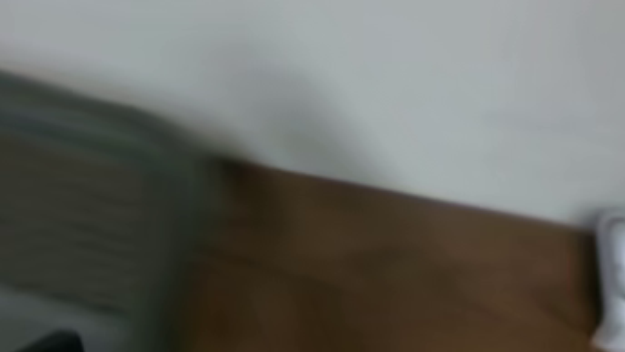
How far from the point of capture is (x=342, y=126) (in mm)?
609

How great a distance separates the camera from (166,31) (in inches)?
21.92

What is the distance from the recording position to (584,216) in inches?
25.49

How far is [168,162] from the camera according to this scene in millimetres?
365

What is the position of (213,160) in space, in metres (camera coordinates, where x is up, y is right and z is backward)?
(0.018, -0.112, -0.693)

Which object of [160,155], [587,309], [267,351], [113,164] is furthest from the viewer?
[587,309]

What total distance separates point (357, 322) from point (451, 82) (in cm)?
24.9

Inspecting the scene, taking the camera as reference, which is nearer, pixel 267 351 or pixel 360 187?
pixel 267 351

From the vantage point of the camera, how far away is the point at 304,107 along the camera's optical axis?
0.598m

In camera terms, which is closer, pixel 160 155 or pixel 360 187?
pixel 160 155

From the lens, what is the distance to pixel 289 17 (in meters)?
0.515

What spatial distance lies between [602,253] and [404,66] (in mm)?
281

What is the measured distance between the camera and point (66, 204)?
1.440 ft

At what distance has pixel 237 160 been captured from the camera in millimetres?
687

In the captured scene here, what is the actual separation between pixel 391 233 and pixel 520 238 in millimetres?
149

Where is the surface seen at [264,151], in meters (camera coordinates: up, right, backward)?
(0.028, -0.052, -0.665)

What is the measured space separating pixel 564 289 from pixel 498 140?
0.182 metres

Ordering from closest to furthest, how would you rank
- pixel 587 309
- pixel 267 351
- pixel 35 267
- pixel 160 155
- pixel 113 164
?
pixel 160 155, pixel 113 164, pixel 35 267, pixel 267 351, pixel 587 309

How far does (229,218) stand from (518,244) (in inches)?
12.62

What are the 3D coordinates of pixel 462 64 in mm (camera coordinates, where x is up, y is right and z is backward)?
(100, 135, -517)

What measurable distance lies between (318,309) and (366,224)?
11.4 centimetres

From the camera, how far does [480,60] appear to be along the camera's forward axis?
1.671 feet

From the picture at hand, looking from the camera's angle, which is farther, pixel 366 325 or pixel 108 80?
pixel 108 80
